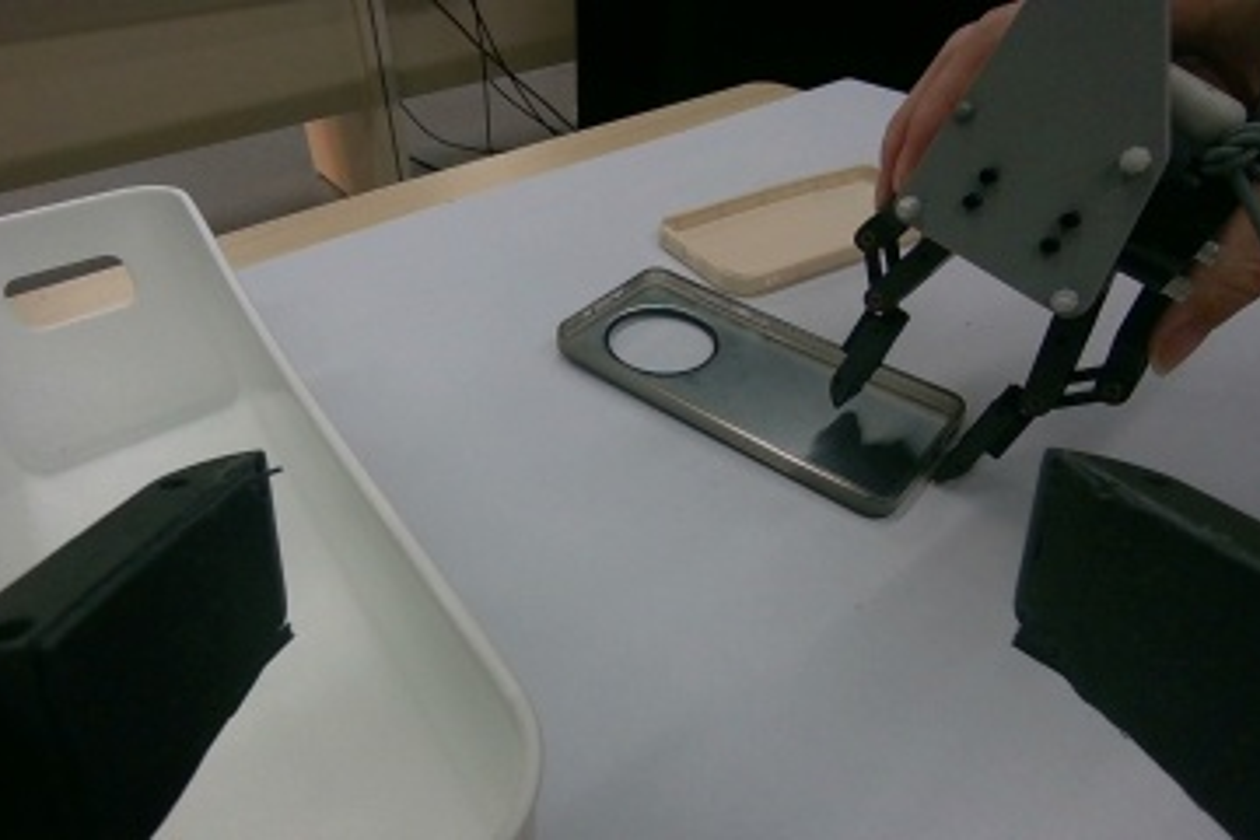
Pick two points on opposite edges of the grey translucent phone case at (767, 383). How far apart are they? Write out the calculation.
Physical size ≈ 17.6 cm
Edge pixels: (600, 300), (932, 466)
Size in the image = √((932 - 600)² + (466 - 300)²) = 371 px
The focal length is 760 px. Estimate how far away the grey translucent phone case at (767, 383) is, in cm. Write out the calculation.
Distance from the camera = focal length · physical size / size in the image = 760 · 17.6 / 371 = 36.1 cm
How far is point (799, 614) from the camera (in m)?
0.247
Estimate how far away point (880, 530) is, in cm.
27.3
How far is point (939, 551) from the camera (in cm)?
26.6
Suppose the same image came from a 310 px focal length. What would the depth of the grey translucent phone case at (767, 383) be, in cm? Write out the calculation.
Distance from the camera = focal length · physical size / size in the image = 310 · 17.6 / 371 = 14.7 cm
